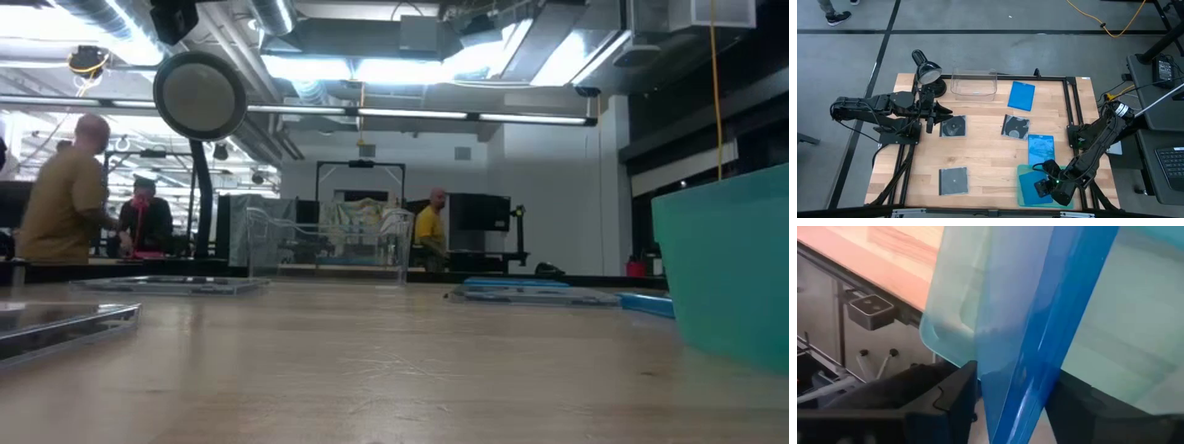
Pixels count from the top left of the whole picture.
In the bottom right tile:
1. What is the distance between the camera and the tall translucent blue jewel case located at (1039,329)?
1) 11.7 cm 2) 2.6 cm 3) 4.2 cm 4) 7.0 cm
4
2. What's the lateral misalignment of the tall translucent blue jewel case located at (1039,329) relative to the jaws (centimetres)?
right by 0.7 cm
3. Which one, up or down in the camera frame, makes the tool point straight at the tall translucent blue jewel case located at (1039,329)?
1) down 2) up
2
